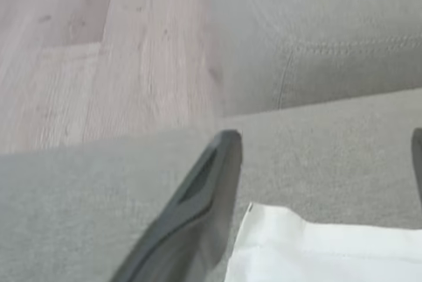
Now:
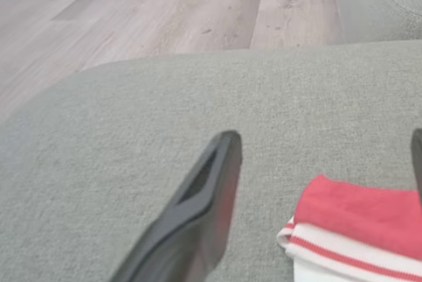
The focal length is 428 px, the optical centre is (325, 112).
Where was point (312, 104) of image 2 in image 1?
out of view
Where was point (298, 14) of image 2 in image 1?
out of view
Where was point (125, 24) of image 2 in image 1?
out of view
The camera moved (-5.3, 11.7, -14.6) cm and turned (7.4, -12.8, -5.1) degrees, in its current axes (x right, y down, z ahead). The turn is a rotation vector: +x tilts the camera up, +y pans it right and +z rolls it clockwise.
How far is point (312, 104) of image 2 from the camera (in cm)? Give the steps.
Match in image 1: out of view, so can't triangulate
Depth ≈ 30.1 cm
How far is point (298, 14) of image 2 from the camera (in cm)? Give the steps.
Match in image 1: out of view, so can't triangulate
Depth ≈ 142.5 cm
